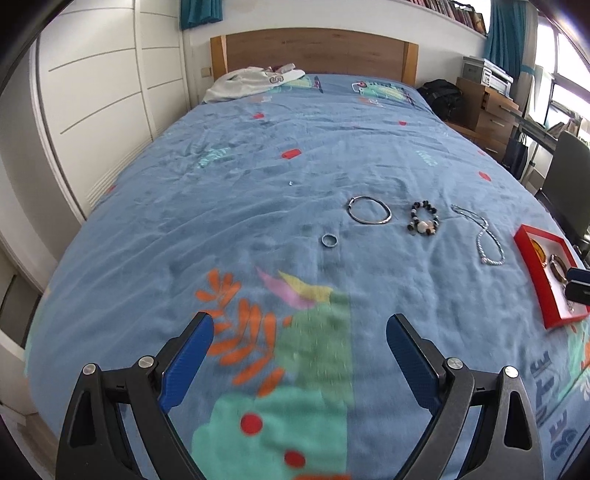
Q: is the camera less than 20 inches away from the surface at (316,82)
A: no
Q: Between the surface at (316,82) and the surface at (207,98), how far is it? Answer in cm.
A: ~64.8 centimeters
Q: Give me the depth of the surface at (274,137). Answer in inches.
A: ~20.6 inches
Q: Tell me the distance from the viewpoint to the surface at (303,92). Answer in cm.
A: ~100.0 centimeters
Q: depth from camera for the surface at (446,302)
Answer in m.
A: ~0.227 meters
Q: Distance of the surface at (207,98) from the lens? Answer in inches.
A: ~40.0 inches
